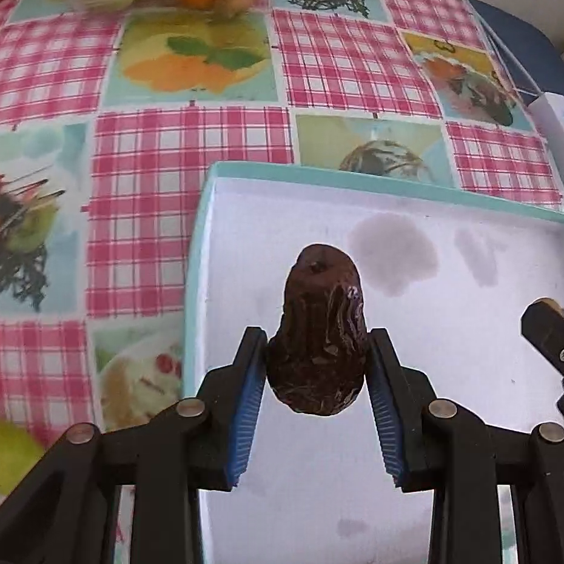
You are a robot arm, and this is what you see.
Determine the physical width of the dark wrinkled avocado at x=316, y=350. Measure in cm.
I'd put it at 2.5 centimeters.
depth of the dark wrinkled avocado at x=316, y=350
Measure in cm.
Approximately 10.0 centimeters.
